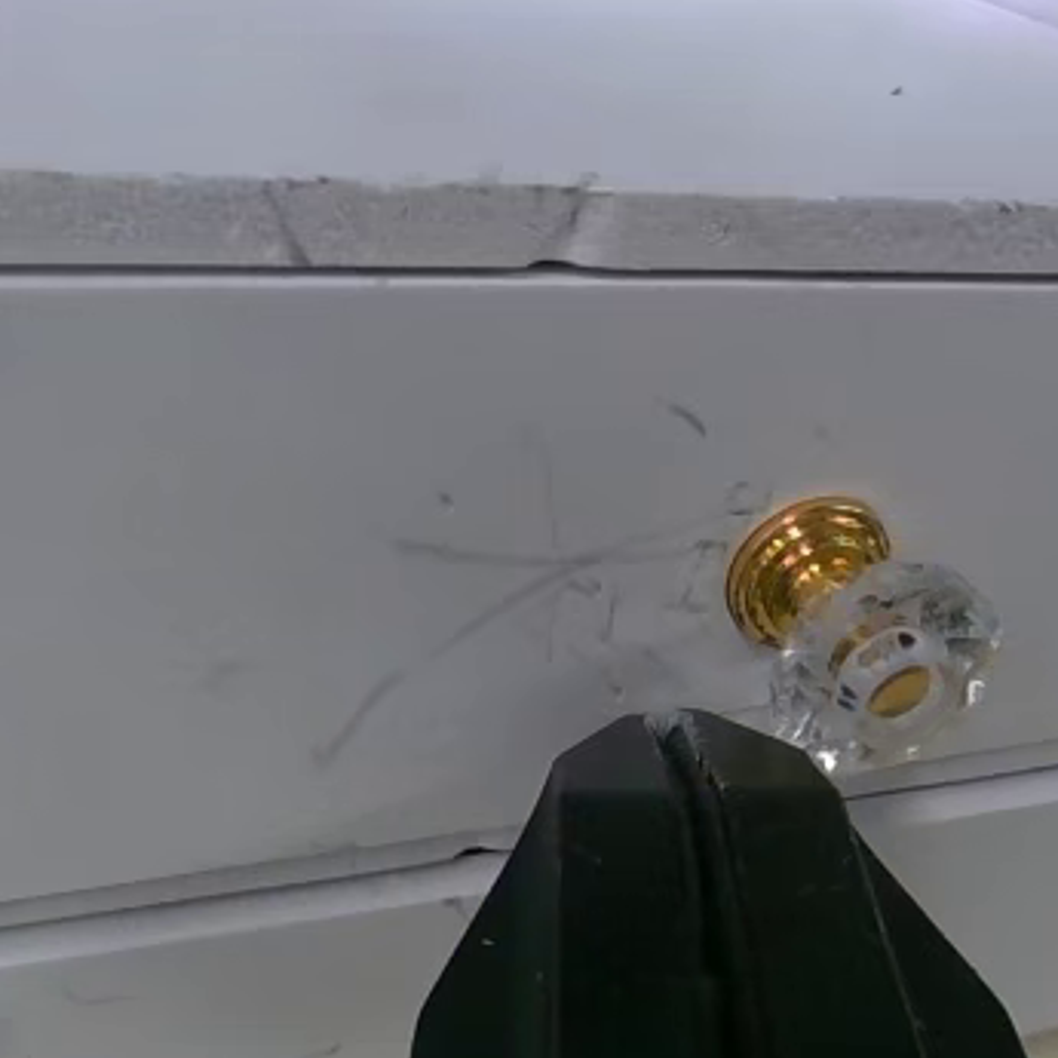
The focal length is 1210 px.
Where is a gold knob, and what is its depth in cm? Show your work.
Location: (814, 541)
Edge pixels: (732, 615), (867, 504)
Size in the image = sqrt((867 - 732)^2 + (615 - 504)^2) = 175 px
Actual size: about 1.4 cm
Depth = focal length * actual size / size in the image = 1210 * 1.4 / 175 = 9.7 cm
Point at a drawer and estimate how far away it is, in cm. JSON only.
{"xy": [277, 568], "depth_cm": 8.6}
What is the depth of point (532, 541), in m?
0.091
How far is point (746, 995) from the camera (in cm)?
6.3
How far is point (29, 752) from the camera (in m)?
0.090
